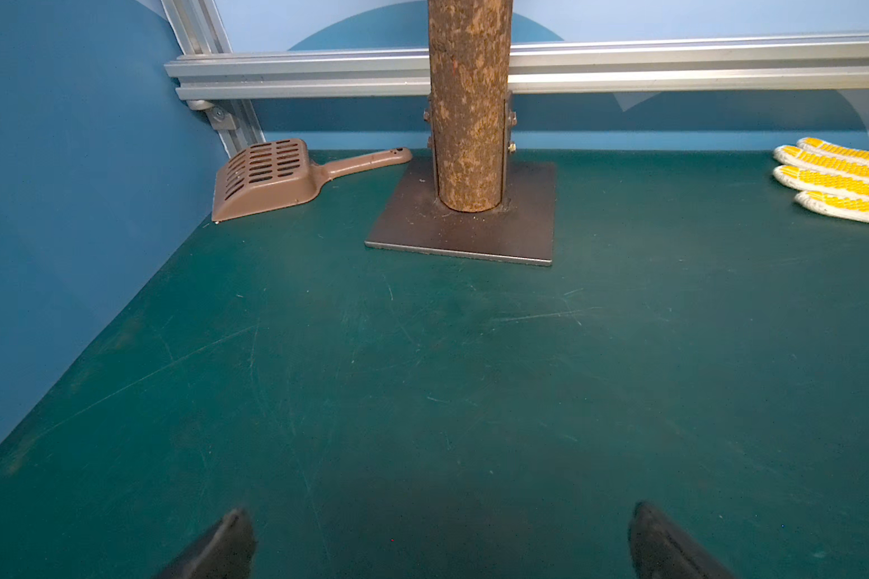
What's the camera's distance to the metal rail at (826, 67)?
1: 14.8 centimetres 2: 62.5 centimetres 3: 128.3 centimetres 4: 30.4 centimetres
4: 30.4 centimetres
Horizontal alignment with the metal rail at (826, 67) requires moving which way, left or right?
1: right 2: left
1: right
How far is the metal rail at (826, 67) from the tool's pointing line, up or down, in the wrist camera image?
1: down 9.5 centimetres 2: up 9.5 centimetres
2: up 9.5 centimetres
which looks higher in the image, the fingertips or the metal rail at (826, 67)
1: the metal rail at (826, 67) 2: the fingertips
1: the metal rail at (826, 67)
